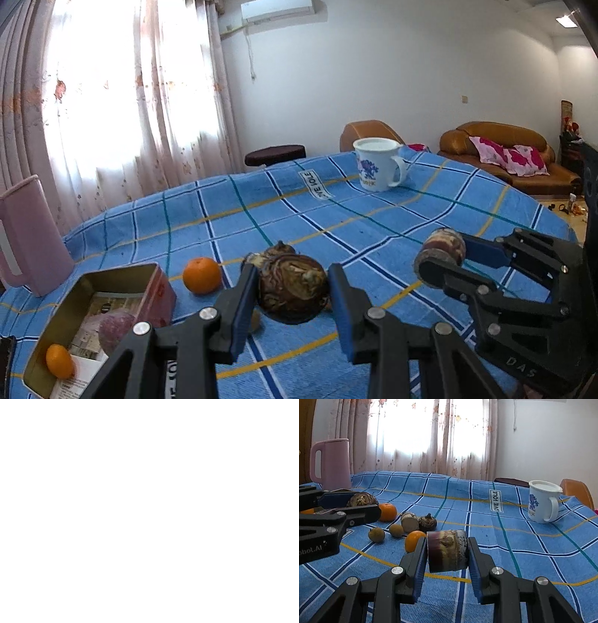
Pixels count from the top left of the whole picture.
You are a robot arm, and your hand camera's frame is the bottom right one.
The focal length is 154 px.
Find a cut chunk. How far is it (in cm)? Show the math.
Pixel: (447, 551)
Opposite edges: (428, 552), (468, 549)
Span in pixels = √((468 - 428)² + (552 - 549)²) = 40 px
Physical span ≈ 2.9 cm
Depth = focal length × physical span / span in pixels = 154 × 2.9 / 40 = 11.2 cm
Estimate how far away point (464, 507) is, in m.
0.423
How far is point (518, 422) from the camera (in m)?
2.130
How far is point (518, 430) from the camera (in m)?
2.167
